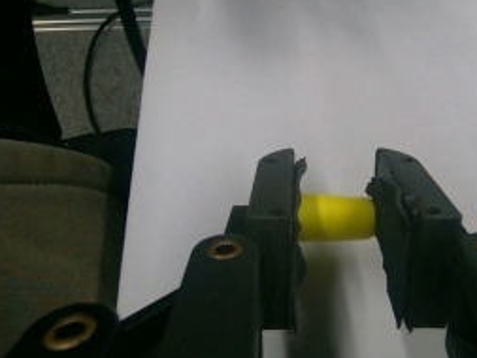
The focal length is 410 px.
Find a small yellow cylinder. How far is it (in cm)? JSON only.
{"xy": [334, 217], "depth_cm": 9.4}
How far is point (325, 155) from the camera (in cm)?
13.9
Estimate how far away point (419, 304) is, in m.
0.08
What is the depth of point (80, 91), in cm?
102.1
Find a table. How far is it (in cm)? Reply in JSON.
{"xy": [391, 51], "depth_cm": 16.8}
